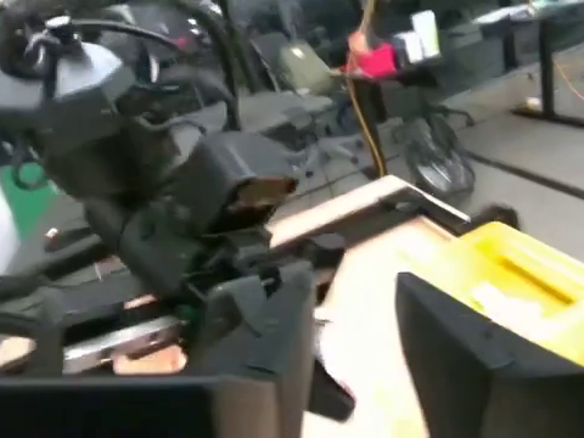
Looking through the camera, the point at <448, 399> is about 71 mm away.
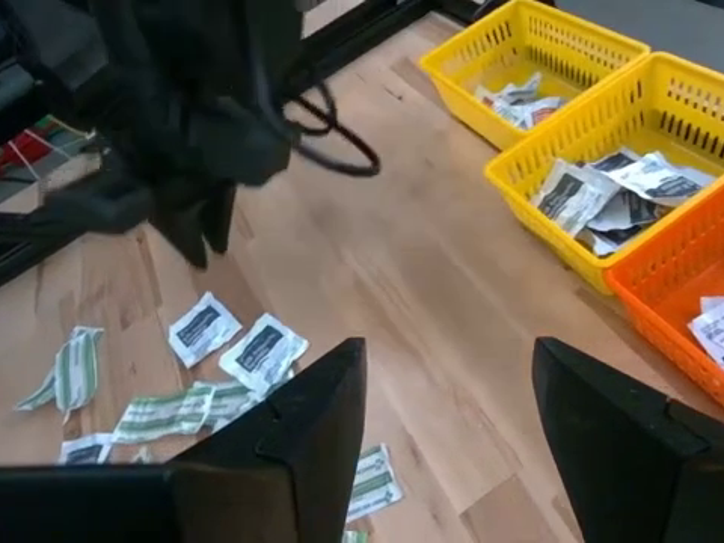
Looking through the camera, the point at <673, 377> is about 250 mm away.
